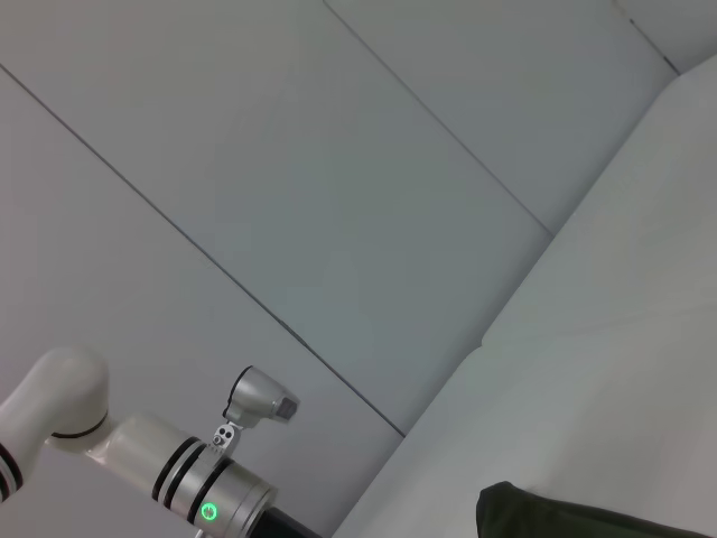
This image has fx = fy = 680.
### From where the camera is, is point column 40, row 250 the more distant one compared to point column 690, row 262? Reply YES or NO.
YES.

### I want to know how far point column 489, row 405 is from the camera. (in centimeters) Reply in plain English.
77.2cm, roughly.

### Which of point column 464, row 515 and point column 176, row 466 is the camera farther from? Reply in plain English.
point column 464, row 515

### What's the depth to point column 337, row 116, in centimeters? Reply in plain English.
96.5cm.

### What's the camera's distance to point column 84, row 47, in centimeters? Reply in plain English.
The camera is 87.5cm from point column 84, row 47.

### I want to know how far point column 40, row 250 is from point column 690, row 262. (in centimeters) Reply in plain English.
Roughly 71.6cm in a straight line.

